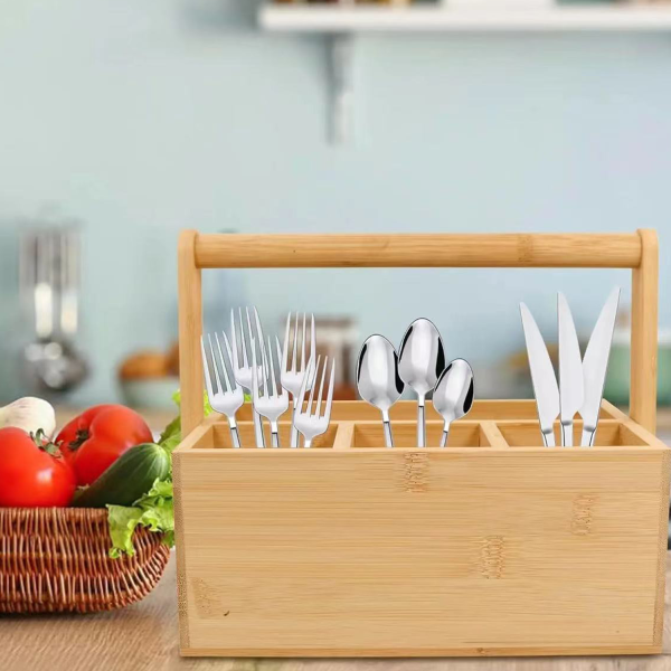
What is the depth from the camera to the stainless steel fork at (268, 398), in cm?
105.3
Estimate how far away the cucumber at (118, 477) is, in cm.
108.6
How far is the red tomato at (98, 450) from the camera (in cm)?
120.1
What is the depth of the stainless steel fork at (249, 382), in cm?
106.8
